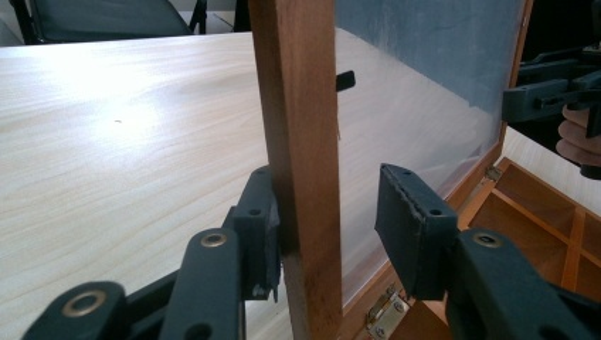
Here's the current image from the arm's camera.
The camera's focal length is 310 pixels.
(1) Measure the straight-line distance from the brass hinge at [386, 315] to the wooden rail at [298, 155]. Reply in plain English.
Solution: Going straight from the brass hinge at [386, 315] to the wooden rail at [298, 155] covers 9.0 centimeters.
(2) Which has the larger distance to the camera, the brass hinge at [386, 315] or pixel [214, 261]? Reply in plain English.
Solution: Checking the brass hinge at [386, 315] against pixel [214, 261], the farther from the camera turns out to be the brass hinge at [386, 315].
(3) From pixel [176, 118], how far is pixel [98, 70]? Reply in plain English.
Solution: A straight line from pixel [176, 118] to pixel [98, 70] would be 9.4 centimeters long.
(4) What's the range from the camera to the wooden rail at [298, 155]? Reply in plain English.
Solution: Relative to the camera, the wooden rail at [298, 155] sits at a depth of 6.8 centimeters.
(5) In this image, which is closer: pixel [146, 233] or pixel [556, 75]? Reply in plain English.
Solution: When pixel [146, 233] and pixel [556, 75] are compared by distance to the camera, the closer is pixel [146, 233].
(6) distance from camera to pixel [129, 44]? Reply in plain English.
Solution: The depth of pixel [129, 44] is 33.0 centimeters.
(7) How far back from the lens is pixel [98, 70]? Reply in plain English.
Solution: Pixel [98, 70] has a depth from the camera of 28.1 centimeters.
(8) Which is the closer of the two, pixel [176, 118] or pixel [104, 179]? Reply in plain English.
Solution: Looking at pixel [176, 118] and pixel [104, 179], what sits nearer the lens is pixel [104, 179].
